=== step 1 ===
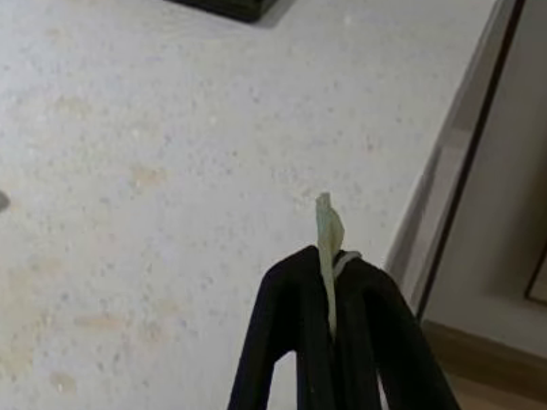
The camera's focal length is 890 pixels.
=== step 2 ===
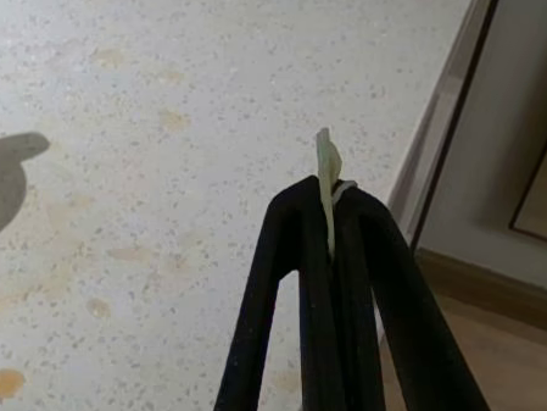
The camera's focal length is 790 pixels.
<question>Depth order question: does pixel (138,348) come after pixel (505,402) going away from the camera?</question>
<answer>No.</answer>
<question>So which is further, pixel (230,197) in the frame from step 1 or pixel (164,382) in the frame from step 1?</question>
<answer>Pixel (230,197) in the frame from step 1 is the more distant one.</answer>
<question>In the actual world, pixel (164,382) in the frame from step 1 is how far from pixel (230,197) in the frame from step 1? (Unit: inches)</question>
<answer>Approximately 5.1 in.</answer>
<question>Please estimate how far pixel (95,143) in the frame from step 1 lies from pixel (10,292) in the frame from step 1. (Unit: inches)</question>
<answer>Around 4.7 in, point to point.</answer>
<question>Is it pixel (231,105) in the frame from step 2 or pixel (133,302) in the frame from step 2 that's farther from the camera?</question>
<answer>Pixel (231,105) in the frame from step 2 is further away.</answer>
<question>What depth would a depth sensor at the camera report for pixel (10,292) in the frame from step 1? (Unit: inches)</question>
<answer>Roughly 15.7 in.</answer>
